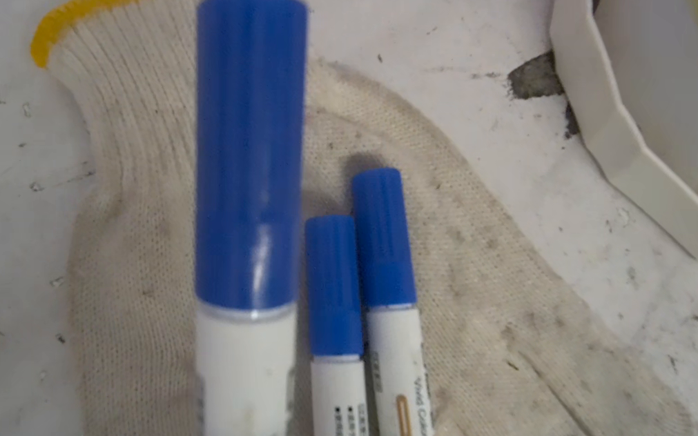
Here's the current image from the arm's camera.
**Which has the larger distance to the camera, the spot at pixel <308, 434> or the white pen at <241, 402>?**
spot at pixel <308, 434>

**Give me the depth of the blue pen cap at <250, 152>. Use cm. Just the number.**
5.4

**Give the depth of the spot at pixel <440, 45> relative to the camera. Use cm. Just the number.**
16.4

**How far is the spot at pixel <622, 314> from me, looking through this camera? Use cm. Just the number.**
16.5

